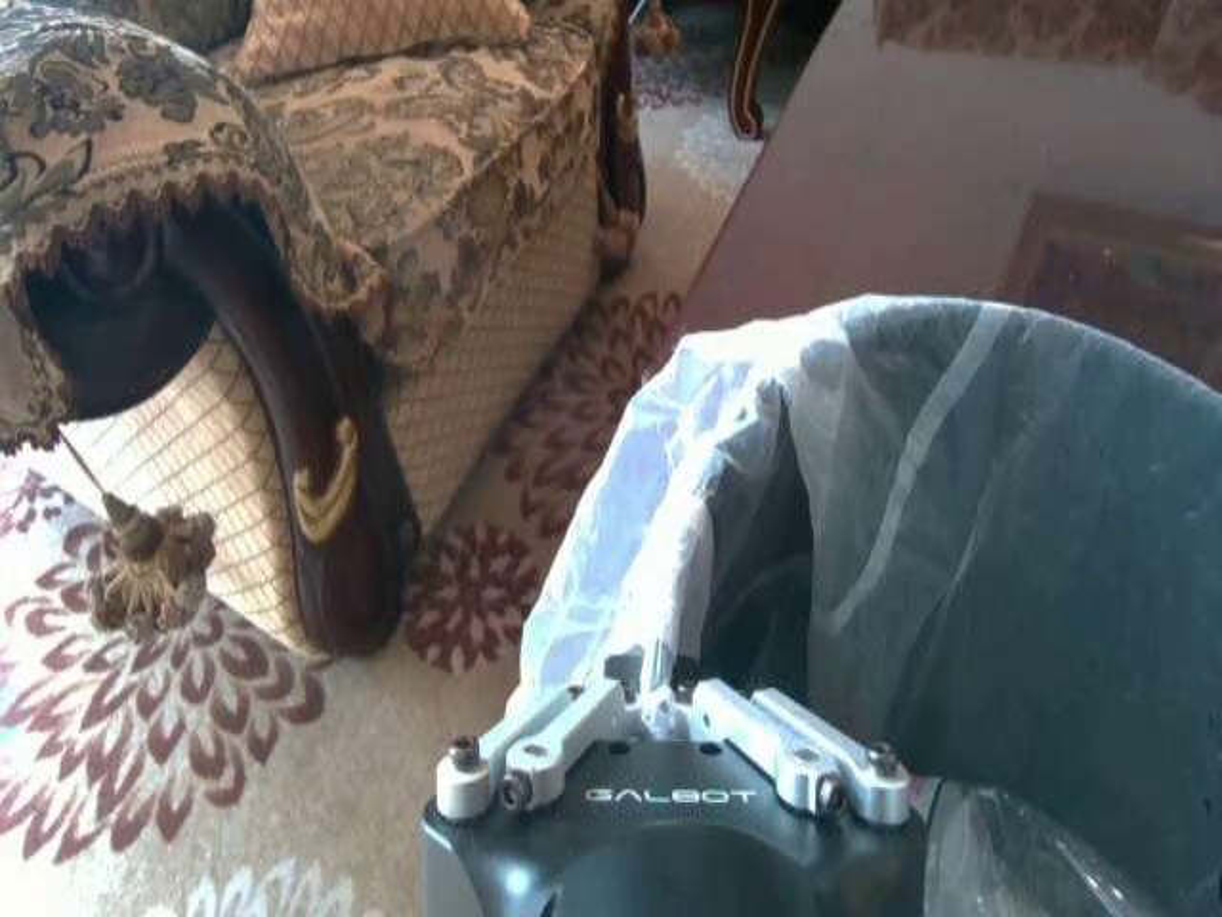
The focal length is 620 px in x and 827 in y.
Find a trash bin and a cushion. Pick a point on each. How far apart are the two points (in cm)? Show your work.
Trash bin: pixel (927, 516), depth ≈ 23.9 cm
Cushion: pixel (294, 37), depth ≈ 93.4 cm
Difference in the image plane ≈ 79.2 cm
Depth difference = 93.4 - 23.9 = 69.5 cm
Distance = sqrt(difference in the image plane^2 + depth difference^2) = sqrt(79.2^2 + 69.5^2) = 105.4 cm
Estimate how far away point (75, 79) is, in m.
0.454
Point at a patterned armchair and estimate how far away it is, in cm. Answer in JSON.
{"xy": [287, 295], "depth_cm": 63.3}
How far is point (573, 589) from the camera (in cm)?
24.2
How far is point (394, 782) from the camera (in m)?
0.841
